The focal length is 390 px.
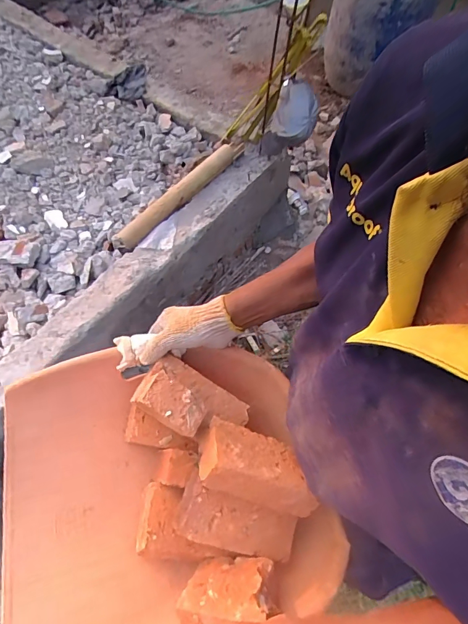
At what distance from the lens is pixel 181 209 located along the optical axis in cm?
126.8

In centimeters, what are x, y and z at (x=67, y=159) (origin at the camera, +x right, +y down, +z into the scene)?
(-61.2, -56.2, 143.6)

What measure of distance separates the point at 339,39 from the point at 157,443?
6.040 ft

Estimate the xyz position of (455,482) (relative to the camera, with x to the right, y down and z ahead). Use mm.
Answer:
(114, 87, 200)

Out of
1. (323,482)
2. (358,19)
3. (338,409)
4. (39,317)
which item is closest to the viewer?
(338,409)

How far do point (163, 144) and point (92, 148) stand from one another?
0.260 metres

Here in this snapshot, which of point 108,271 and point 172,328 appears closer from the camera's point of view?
point 172,328

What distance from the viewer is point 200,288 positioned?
1.467 m

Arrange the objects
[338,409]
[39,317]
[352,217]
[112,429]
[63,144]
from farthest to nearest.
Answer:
[63,144] > [39,317] > [112,429] > [338,409] > [352,217]

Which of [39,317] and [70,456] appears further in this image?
[39,317]

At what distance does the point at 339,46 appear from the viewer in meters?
1.690

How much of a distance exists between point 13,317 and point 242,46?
1.918 m

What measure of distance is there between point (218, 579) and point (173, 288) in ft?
3.300

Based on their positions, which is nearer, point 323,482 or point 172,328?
point 323,482

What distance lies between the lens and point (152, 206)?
1.256m

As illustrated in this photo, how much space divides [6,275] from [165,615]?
1070 millimetres

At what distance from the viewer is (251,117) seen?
1278mm

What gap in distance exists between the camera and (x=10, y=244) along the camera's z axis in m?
1.230

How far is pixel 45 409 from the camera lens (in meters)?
0.513

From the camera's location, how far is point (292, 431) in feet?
1.483

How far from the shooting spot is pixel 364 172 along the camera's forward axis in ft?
0.875

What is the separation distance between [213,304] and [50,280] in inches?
34.42

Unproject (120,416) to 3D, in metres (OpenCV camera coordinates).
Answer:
(-0.166, 0.153, 0.570)
